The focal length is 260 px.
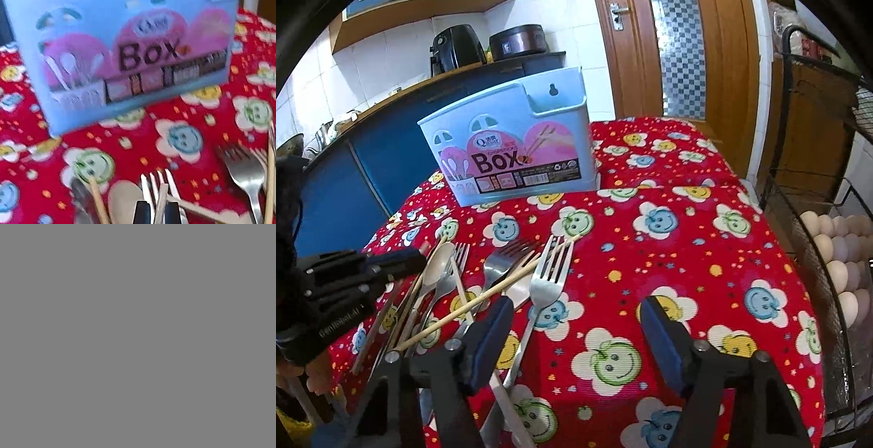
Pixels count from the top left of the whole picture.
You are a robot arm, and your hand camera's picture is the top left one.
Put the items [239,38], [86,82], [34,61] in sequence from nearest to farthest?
[34,61] < [86,82] < [239,38]

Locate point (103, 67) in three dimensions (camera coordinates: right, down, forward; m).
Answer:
(-0.027, -0.034, 0.193)

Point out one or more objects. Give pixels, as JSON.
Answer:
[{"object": "pale chopstick", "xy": [161, 203]}]

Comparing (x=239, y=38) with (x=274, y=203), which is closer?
(x=274, y=203)

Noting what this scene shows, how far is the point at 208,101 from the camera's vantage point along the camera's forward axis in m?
0.224

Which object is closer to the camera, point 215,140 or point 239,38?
point 215,140

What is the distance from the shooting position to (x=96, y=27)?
0.173 m

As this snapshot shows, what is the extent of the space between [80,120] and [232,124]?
0.426 ft

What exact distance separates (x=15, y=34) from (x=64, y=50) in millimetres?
39

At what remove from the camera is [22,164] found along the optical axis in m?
0.189

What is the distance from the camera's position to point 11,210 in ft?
0.520

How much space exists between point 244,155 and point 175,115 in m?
0.067

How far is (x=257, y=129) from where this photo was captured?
20.5 cm

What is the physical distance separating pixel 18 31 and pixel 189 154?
155mm

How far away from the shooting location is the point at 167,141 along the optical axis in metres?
0.197

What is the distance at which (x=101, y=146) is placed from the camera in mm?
192

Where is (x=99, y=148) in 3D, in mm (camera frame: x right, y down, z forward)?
(-29, 27, 190)

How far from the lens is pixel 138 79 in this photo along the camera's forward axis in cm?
21.2
